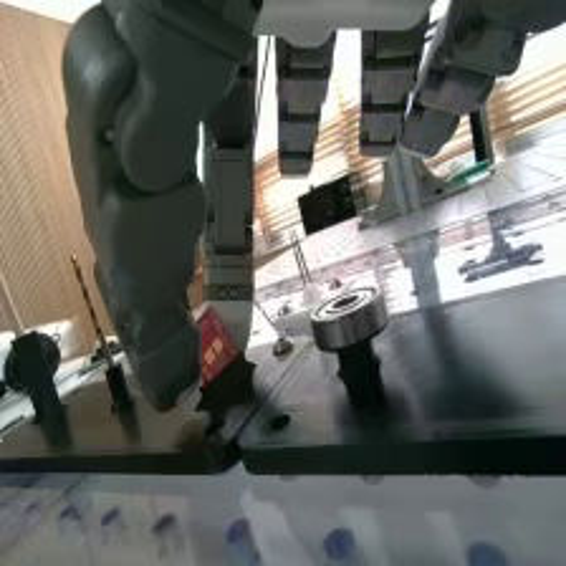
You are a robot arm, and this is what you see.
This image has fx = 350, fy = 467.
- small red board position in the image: (218, 347)
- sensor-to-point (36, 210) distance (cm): 241.1
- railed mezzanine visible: N
